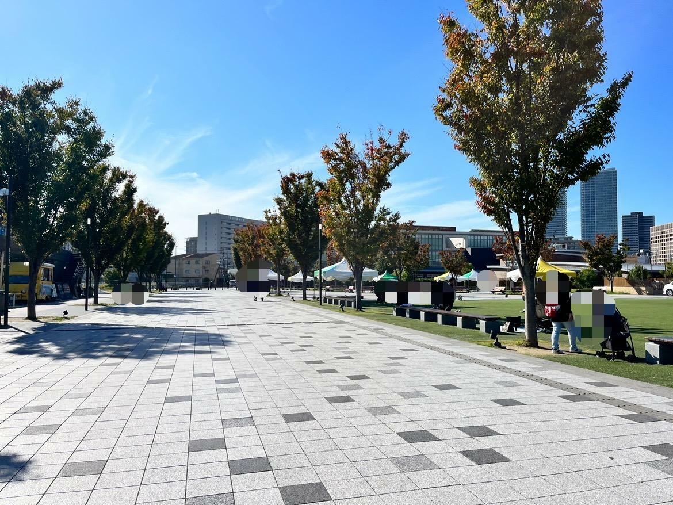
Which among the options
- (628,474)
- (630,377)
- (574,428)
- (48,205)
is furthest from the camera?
(48,205)

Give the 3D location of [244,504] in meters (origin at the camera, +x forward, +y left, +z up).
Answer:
(3.39, 0.67, -1.83)

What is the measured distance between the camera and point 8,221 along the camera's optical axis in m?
16.4

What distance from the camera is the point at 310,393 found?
22.6ft

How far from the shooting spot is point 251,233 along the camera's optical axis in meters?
56.0

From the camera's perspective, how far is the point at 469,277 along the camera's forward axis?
5106cm

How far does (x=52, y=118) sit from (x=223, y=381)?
17047 mm

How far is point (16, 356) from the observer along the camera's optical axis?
10.3 metres

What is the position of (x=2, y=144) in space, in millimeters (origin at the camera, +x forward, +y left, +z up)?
(17891, 12833, 4160)

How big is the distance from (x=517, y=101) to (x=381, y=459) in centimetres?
945

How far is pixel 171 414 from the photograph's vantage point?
5785 millimetres

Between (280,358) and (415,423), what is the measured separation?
199 inches

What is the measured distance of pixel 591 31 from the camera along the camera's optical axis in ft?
33.2

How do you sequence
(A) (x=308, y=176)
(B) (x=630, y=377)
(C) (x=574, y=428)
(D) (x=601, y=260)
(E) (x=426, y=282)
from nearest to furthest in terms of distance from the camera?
(C) (x=574, y=428) < (B) (x=630, y=377) < (E) (x=426, y=282) < (A) (x=308, y=176) < (D) (x=601, y=260)

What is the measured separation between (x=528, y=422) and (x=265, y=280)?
53.3 meters

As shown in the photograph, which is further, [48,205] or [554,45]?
[48,205]

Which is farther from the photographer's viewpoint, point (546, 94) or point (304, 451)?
point (546, 94)

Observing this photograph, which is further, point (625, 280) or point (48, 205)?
point (625, 280)

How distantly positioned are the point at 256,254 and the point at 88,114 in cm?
3498

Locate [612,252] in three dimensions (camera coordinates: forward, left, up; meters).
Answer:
(51.31, -30.35, 0.03)

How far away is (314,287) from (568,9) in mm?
61824

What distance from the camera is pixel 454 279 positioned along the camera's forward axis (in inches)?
1751

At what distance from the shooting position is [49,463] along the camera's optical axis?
13.8 ft
